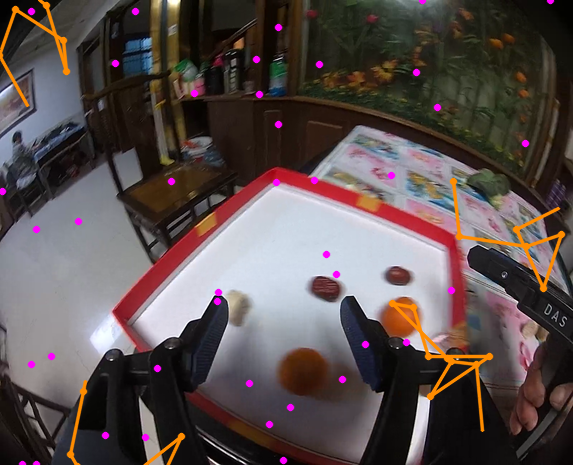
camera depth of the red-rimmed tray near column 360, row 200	26.2 cm
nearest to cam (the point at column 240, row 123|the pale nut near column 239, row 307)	The pale nut near column 239, row 307
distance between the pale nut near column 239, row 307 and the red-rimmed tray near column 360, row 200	19.5 cm
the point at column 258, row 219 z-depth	25.2 cm
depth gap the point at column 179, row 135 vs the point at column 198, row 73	45.9 cm
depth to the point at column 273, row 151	148.5 cm
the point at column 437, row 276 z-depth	20.4 cm
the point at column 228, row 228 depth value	23.8 cm
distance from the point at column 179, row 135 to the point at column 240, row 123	77.6 cm
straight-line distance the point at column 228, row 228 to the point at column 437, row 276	24.3 cm
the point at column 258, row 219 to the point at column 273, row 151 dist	138.3 cm
